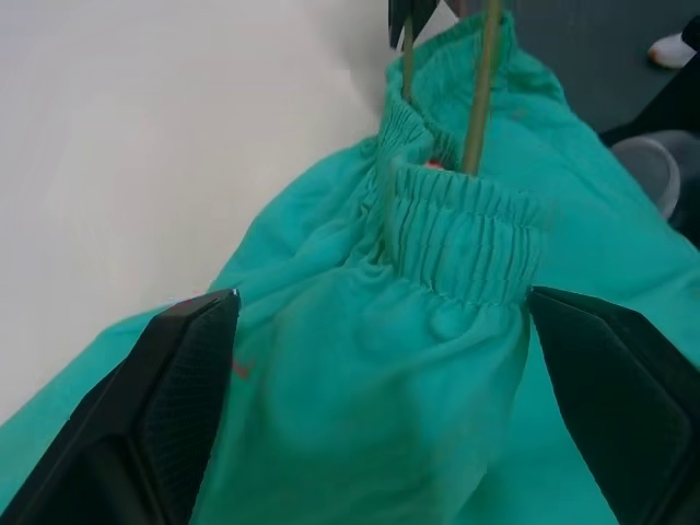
Input: Depth to the spot at pixel column 429, row 337, please. No need to be exact.
Output: In camera coordinates, the spot at pixel column 429, row 337 has a depth of 9 cm.
Input: Depth to the spot at pixel column 461, row 200, please. No need to be exact.
Output: In camera coordinates, the spot at pixel column 461, row 200 has a depth of 9 cm.
Input: Depth to the spot at pixel column 663, row 177, please. No need to be exact.
Output: In camera coordinates, the spot at pixel column 663, row 177 has a depth of 32 cm.
